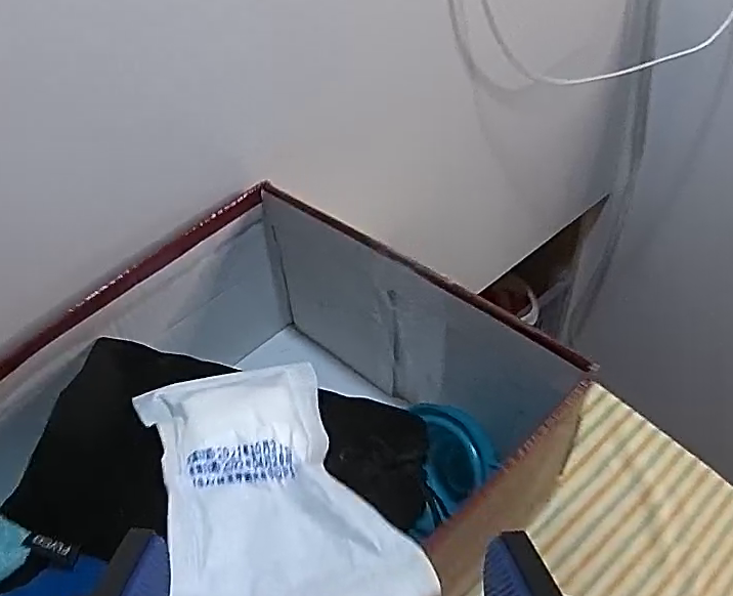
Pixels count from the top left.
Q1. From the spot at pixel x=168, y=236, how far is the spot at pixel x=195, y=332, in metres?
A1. 0.055m

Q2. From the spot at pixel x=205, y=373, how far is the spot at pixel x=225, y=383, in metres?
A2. 0.031m

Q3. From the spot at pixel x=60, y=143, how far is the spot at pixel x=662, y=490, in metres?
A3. 0.320m

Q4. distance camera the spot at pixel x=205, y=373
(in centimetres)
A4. 25.4cm

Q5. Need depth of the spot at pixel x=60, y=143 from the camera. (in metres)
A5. 0.235m

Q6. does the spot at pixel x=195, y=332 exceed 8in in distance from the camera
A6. Yes

